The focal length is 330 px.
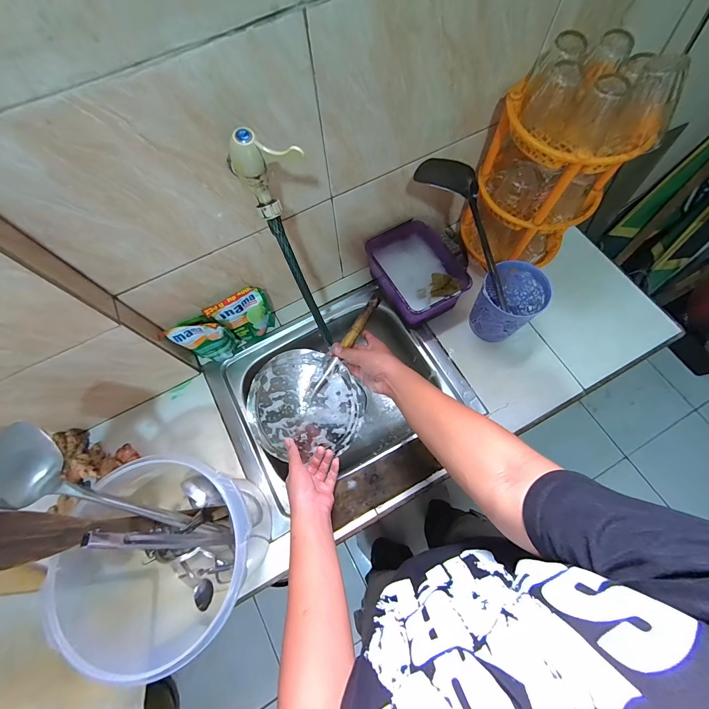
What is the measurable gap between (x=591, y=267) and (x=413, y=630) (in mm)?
865

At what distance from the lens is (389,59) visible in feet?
1.40

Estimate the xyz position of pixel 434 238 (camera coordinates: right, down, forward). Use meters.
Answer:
(0.176, -0.254, 0.715)

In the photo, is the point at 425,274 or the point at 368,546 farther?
the point at 368,546

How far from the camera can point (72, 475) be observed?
638 millimetres

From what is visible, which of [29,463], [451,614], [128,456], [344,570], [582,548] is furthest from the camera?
[344,570]

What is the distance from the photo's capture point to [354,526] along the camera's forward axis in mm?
621

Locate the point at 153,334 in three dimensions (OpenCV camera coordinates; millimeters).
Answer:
(-377, -38, 611)

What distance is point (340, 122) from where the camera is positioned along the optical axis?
470 mm

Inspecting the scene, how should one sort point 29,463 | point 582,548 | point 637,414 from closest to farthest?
point 582,548
point 29,463
point 637,414

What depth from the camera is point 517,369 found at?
72.5 centimetres

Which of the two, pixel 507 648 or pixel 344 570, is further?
pixel 344 570

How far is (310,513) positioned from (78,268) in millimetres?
493

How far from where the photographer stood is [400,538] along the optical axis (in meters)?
1.35

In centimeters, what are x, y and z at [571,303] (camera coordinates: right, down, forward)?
(58.3, -13.8, 87.8)

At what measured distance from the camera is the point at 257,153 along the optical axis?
366mm

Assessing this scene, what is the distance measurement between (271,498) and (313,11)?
731mm

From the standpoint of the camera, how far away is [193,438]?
694 mm

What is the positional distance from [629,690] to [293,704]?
0.33 metres

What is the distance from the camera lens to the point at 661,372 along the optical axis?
150.5 centimetres

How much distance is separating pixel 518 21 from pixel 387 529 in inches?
59.37

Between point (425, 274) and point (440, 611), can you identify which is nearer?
point (440, 611)

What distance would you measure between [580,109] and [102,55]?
596mm
